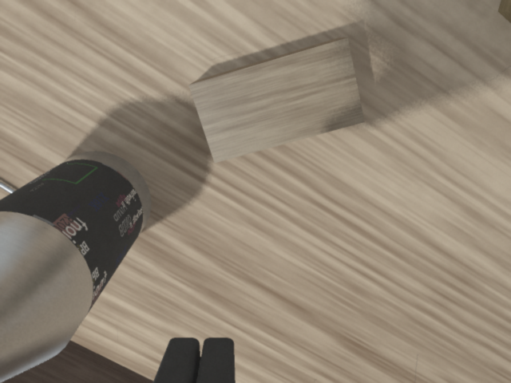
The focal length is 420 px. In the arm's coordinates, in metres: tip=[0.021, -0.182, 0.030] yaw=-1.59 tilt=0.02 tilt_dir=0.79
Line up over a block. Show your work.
Block: at (279, 100)
Going straight down, the gripper lands at: (238, 180)
Offset right in the picture ≈ 0.018 m
Offset up in the picture ≈ 0.041 m
Picture right, in the arm's axes = (cos(yaw), sin(yaw)) = (cos(-1.59), sin(-1.59)) = (-0.019, -1.000)
Picture up, in the arm's axes = (-sin(yaw), cos(yaw)) = (1.000, -0.019)
Move = offset right × picture right + offset up × picture up = 0.018 × (-0.019, -1.000) + 0.041 × (1.000, -0.019) = (0.041, -0.019) m
Target = tip + move = (0.021, -0.182) + (0.041, -0.019) = (0.062, -0.201) m
Length of the move = √(0.041² + (-0.019)²) = 0.045 m
Lined up already (within 0.02 m)? 0.045 ≥ 0.02, so no
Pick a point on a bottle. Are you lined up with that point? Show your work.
Bottle: at (63, 251)
Going straight down, the gripper lands at: (238, 180)
Offset right in the picture ≈ -0.048 m
Offset up in the picture ≈ 0.003 m
Picture right, in the arm's axes = (cos(yaw), sin(yaw)) = (cos(-1.59), sin(-1.59)) = (-0.019, -1.000)
Picture up, in the arm's axes = (-sin(yaw), cos(yaw)) = (1.000, -0.019)
Move = offset right × picture right + offset up × picture up = -0.048 × (-0.019, -1.000) + 0.003 × (1.000, -0.019) = (0.004, 0.048) m
Target = tip + move = (0.021, -0.182) + (0.004, 0.048) = (0.025, -0.134) m
Length of the move = √(0.004² + 0.048²) = 0.048 m
Lined up (within 0.02 m)? 0.048 ≥ 0.02, so no
